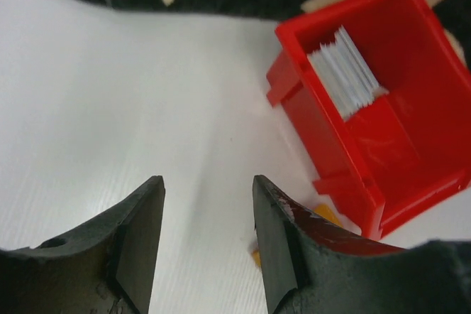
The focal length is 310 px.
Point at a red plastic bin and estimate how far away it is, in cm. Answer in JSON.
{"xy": [398, 158], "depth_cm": 28.6}
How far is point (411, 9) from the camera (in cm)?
23.2
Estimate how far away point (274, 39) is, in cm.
29.9
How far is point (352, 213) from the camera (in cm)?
24.3
